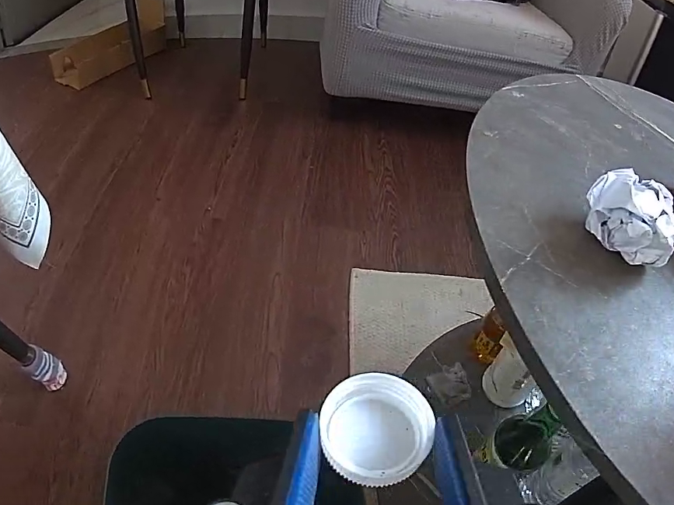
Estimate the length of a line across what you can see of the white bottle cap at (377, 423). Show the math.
True span ≈ 3.2 cm
Opposite edges: (377, 372), (377, 487)
Span in pixels = 487 − 372 = 115 px
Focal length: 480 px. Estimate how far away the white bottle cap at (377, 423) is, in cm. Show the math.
Distance = focal length × true span / span in pixels = 480 × 3.2 / 115 = 13.4 cm
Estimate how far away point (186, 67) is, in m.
1.318
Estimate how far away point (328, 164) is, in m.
1.077
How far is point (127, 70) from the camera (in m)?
1.291
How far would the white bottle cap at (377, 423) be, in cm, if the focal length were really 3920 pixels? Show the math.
Distance = focal length × true span / span in pixels = 3920 × 3.2 / 115 = 109.1 cm
